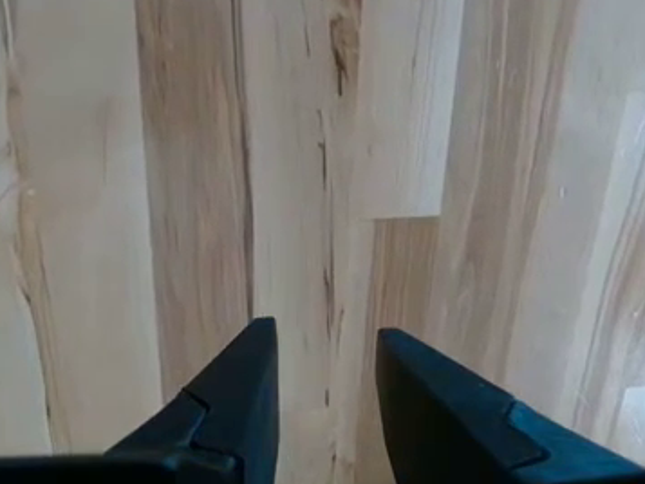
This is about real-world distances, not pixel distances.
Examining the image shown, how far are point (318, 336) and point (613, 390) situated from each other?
7.41 inches

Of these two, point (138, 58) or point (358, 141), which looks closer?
point (138, 58)

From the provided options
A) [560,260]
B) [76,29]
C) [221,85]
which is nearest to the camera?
[76,29]

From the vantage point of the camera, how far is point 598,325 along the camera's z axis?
1.082ft

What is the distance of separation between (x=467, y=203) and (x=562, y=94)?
64mm

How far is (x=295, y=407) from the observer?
29.7cm

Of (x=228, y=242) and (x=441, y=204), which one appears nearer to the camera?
(x=228, y=242)

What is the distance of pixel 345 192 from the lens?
263 mm

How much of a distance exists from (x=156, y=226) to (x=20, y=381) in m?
0.10

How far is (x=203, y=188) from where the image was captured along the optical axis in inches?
9.64

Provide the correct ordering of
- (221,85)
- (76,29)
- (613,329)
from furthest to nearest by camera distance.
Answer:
(613,329) > (221,85) > (76,29)

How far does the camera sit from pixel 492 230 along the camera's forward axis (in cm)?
29.0

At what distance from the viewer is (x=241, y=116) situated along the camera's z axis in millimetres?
238

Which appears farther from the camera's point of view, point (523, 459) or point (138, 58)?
point (138, 58)

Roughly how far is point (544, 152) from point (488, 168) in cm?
2.9

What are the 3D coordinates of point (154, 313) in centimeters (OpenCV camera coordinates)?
(-7.5, 3.2, 25.9)

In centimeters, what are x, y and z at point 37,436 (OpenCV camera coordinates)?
(-13.4, 9.1, 26.5)

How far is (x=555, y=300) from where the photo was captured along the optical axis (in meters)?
0.32

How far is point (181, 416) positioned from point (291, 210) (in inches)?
7.65

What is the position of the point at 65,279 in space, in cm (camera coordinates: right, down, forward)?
(-10.9, 1.6, 24.3)

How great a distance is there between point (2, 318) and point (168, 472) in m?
0.24

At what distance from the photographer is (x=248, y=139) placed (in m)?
0.24

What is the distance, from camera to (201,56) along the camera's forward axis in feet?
0.74
